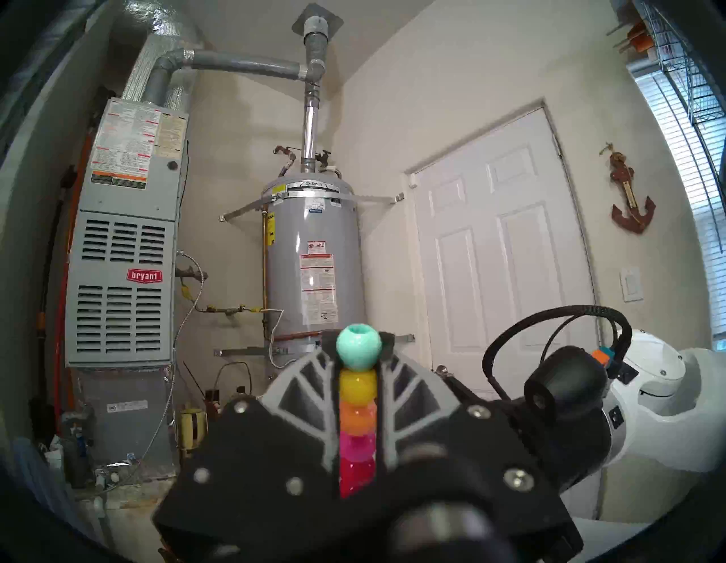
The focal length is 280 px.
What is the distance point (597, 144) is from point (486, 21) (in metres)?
1.034

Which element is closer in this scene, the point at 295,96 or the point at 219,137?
the point at 219,137

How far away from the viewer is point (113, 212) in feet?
2.667

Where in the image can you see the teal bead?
(358,345)

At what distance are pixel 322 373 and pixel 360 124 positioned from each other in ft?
7.630

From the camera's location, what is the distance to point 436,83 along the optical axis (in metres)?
1.537

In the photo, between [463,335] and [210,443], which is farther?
[463,335]

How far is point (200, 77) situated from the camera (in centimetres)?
180.1

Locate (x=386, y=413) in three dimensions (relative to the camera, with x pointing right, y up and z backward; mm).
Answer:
(8, -40, -81)

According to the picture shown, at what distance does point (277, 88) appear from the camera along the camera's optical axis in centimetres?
225.2

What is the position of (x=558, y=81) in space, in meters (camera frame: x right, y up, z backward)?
(0.864, 0.877, -0.994)

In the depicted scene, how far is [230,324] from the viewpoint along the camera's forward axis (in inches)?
66.83

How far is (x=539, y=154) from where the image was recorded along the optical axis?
3.635ft

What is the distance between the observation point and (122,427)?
832 mm

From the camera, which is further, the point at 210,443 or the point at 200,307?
the point at 200,307

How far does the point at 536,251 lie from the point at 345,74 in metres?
2.184

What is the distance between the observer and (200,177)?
5.690 ft

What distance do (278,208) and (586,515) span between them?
212.0 centimetres
